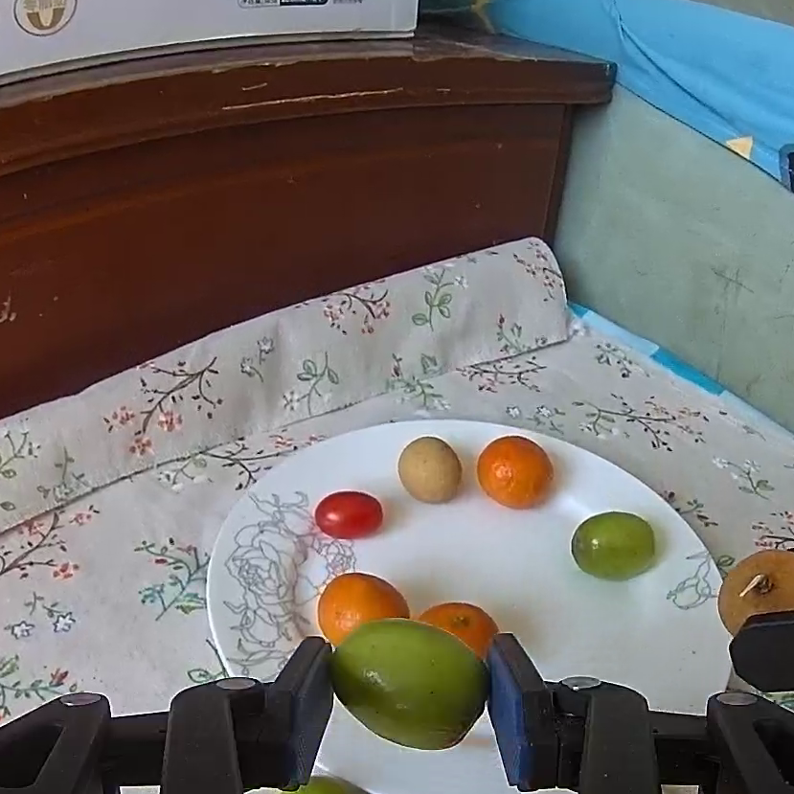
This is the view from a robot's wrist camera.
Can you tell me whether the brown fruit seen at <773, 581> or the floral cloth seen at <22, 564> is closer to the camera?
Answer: The brown fruit
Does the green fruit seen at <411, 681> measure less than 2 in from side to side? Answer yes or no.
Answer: Yes
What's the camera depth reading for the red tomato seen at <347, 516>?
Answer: 11.2 in
